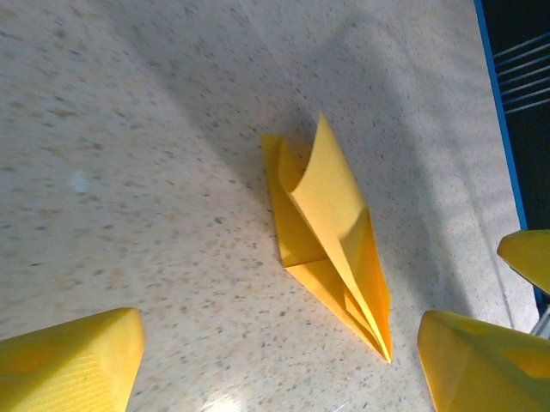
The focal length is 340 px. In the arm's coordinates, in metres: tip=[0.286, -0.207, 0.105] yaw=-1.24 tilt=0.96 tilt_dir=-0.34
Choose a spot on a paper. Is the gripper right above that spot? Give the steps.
Paper: at (327, 244)
Going straight down, the gripper lands at: (151, 306)
Offset right in the picture ≈ 0.090 m
Offset up in the picture ≈ 0.035 m
Picture right, in the arm's axes = (cos(yaw), sin(yaw)) = (cos(-1.24), sin(-1.24)) = (0.325, -0.946)
Picture up, in the arm's axes = (-sin(yaw), cos(yaw)) = (0.946, 0.325)
Move = offset right × picture right + offset up × picture up = 0.090 × (0.325, -0.946) + 0.035 × (0.946, 0.325) = (0.062, -0.074) m
New position = tip + move = (0.286, -0.207) + (0.062, -0.074) = (0.348, -0.281) m
Length of the move = √(0.062² + (-0.074)²) = 0.097 m
Lined up (within 0.02 m)? 0.097 ≥ 0.02, so no
